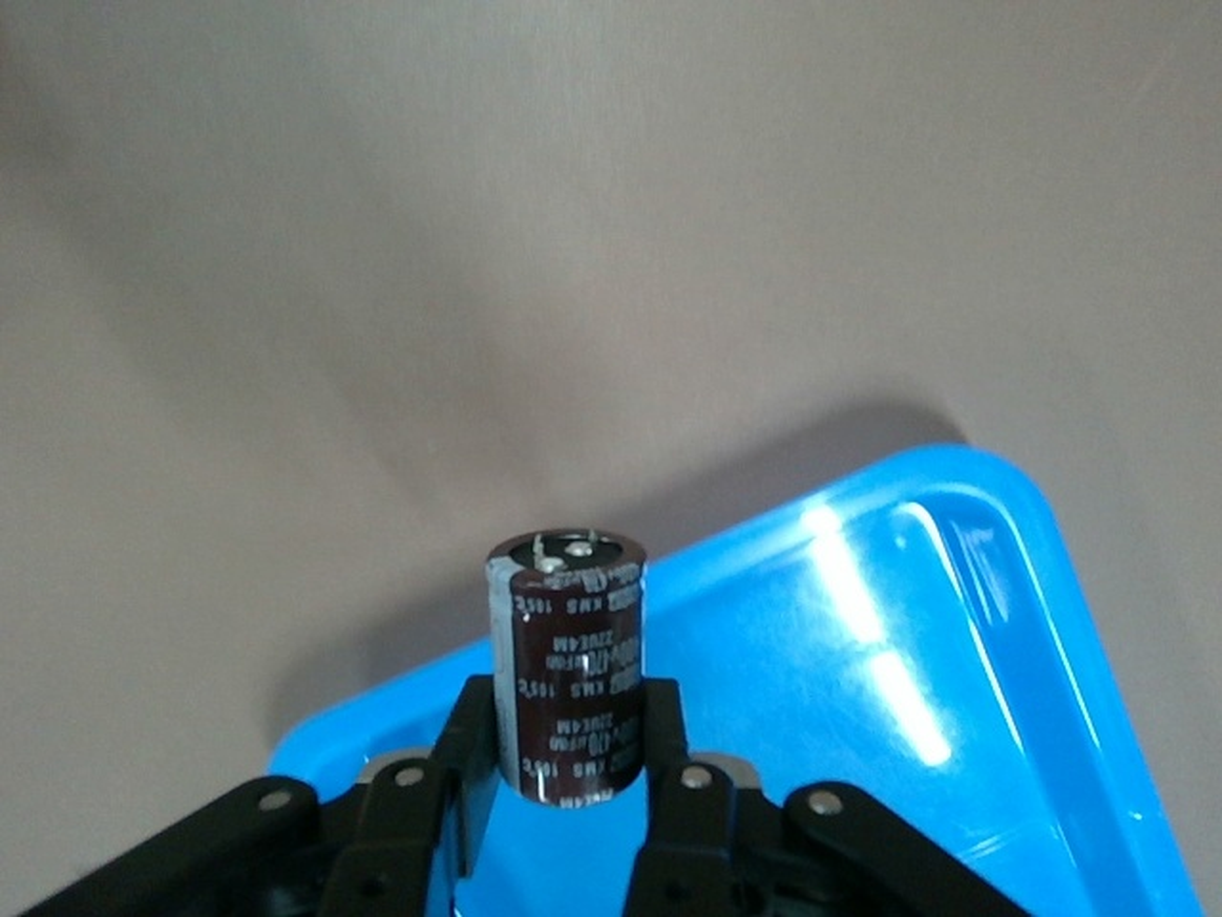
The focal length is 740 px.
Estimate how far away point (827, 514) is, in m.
0.208
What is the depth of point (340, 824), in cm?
11.2
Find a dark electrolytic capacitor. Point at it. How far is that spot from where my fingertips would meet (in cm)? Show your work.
Where the fingertips would meet: pixel (570, 746), depth ≈ 16.4 cm
Dark electrolytic capacitor: pixel (566, 593), depth ≈ 12.6 cm
Ahead = object depth − fingertip depth = 12.6 − 16.4 = -3.8 cm
Right of the fingertips ≈ 0.2 cm
Down from the fingertips ≈ -4.1 cm
Total distance = √(ahead² + right² + down²) = √((-3.8)² + 0.2² + (-4.1)²) = 5.6 cm
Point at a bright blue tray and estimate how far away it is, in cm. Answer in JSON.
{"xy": [888, 639], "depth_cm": 24.9}
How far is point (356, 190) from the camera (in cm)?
22.6
